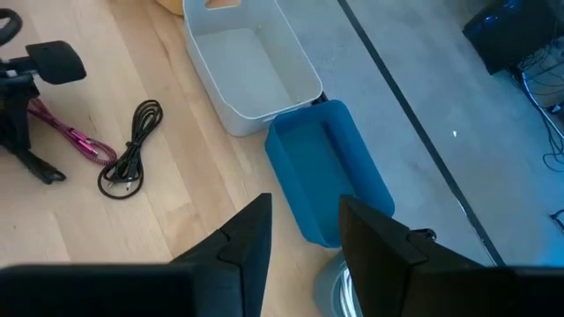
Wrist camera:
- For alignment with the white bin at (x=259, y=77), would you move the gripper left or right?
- Left
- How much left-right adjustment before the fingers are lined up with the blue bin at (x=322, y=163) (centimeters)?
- 5.5 centimeters to the right
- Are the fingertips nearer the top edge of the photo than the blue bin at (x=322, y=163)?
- No
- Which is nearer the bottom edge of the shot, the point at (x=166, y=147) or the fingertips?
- The fingertips
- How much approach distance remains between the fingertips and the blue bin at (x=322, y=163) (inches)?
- 12.8 inches
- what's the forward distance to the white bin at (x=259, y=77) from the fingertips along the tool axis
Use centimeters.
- 38.3 centimeters
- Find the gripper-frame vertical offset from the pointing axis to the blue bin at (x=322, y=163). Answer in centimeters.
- 11.3 centimeters down
